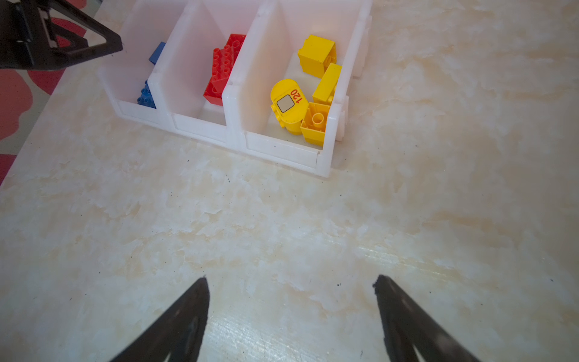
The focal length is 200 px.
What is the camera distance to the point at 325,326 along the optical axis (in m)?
0.211

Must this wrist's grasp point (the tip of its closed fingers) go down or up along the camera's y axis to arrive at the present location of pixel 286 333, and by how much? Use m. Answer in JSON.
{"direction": "down", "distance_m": 0.107}

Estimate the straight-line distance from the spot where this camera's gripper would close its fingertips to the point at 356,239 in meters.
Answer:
0.151

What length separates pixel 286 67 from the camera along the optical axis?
1.000 ft

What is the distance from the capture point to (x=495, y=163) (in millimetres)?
213

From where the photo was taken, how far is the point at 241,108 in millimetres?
231

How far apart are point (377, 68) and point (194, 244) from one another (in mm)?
331

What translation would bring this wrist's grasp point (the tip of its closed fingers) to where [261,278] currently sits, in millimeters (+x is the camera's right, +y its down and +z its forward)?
(-35, 62, 145)

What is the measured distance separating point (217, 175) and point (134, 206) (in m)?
0.146

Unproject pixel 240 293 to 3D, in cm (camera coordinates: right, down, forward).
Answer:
(-5.9, 13.0, 24.1)

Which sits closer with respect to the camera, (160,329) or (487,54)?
(160,329)

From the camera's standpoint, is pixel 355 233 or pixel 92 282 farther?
pixel 92 282

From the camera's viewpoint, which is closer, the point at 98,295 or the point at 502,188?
the point at 502,188

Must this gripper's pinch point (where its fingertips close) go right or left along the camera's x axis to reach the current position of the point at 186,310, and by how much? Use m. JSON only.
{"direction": "left", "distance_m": 0.041}

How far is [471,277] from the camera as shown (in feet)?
0.632

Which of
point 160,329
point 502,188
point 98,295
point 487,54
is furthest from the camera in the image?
point 98,295

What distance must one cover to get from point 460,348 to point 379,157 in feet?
0.664

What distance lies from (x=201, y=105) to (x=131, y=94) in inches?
4.41

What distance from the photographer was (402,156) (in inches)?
9.29

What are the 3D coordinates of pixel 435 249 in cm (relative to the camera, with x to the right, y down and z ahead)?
(14.7, 6.9, 20.6)

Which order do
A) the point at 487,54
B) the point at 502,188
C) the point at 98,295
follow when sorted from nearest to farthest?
1. the point at 502,188
2. the point at 487,54
3. the point at 98,295

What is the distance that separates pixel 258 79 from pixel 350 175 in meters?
0.155

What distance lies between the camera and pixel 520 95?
22.3 cm

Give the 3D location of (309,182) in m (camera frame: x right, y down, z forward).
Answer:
(0.024, 0.007, 0.257)

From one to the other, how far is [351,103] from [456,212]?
166mm

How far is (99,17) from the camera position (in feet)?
1.632

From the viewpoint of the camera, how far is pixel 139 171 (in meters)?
0.332
